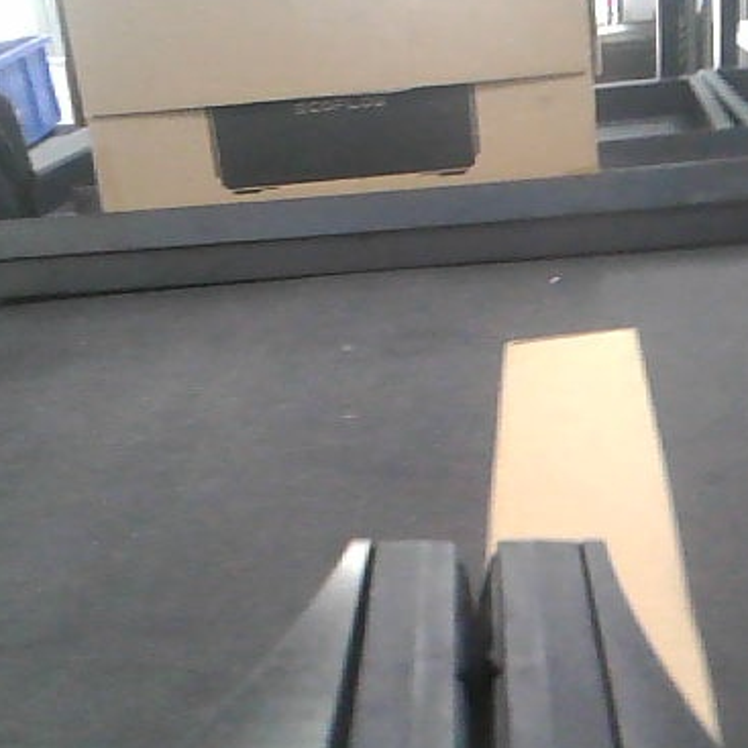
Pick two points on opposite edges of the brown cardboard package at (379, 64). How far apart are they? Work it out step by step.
Actual size ≈ 47.0 cm
Edge pixels: (82, 96), (589, 42)
Apparent size = sqrt((589 - 82)^2 + (96 - 42)^2) = 510 px
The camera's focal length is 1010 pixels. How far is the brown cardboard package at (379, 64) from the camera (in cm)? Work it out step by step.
Distance from the camera = focal length * actual size / apparent size = 1010 * 47.0 / 510 = 93.1 cm
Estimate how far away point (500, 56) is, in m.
0.913
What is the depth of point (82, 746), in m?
0.448
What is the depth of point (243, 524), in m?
0.597
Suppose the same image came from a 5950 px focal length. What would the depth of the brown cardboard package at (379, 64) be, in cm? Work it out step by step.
Distance from the camera = focal length * actual size / apparent size = 5950 * 47.0 / 510 = 548.3 cm
